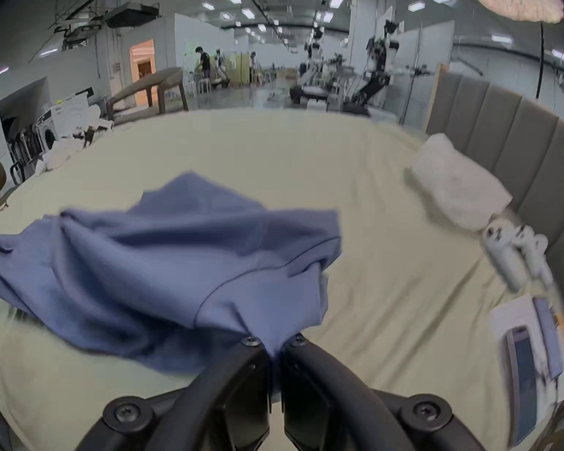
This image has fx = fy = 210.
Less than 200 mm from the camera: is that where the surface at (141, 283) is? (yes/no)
yes
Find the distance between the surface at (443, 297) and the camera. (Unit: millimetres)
Maybe 185 mm.
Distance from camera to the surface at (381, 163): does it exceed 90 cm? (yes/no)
no
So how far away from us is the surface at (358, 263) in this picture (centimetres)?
The surface at (358, 263) sits about 22.0 cm away.
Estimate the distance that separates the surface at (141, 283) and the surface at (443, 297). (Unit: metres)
I'd say 0.293 m.
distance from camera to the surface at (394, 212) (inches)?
Around 11.7 in.
